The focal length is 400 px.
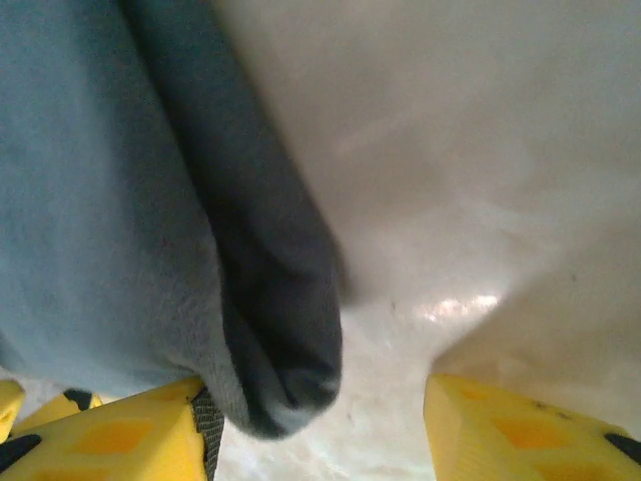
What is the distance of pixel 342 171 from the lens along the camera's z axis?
0.256 ft

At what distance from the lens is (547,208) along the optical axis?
6.2cm

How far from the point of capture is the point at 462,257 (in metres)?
0.07

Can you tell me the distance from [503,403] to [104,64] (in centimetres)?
10.5

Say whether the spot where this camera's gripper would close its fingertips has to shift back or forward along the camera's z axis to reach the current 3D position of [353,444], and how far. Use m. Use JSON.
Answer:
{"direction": "forward", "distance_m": 0.032}

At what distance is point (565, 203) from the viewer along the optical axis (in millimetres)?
60

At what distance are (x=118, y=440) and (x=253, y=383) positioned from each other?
3.1 centimetres

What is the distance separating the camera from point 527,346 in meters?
0.08

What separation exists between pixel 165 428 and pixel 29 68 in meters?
0.09

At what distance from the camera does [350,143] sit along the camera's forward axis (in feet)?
0.24

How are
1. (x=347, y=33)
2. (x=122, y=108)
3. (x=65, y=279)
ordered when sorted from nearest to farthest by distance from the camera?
(x=347, y=33) → (x=122, y=108) → (x=65, y=279)

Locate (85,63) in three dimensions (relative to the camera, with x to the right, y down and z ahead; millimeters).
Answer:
(-50, -39, 83)

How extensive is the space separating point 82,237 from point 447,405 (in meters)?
0.10

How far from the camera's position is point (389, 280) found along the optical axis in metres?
0.09

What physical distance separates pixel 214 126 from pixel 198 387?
0.182 ft

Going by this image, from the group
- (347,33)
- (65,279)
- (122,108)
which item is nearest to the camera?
(347,33)

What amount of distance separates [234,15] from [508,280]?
71mm

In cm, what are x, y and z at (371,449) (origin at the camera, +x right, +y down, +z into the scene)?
(1.6, 6.4, 12.2)

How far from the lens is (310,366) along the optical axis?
3.73 inches

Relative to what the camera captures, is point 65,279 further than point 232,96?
Yes

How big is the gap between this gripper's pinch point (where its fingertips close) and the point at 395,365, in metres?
0.02

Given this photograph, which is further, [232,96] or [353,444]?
[353,444]

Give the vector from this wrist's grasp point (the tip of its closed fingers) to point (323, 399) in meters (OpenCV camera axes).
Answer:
(0.000, 0.003, 0.004)

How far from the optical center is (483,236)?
70 millimetres

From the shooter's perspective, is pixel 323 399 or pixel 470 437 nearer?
pixel 470 437

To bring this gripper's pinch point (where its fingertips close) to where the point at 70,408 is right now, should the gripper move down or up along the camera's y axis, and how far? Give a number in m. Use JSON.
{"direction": "down", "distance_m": 0.072}

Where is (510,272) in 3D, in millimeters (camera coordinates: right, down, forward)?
(34, 5, 70)
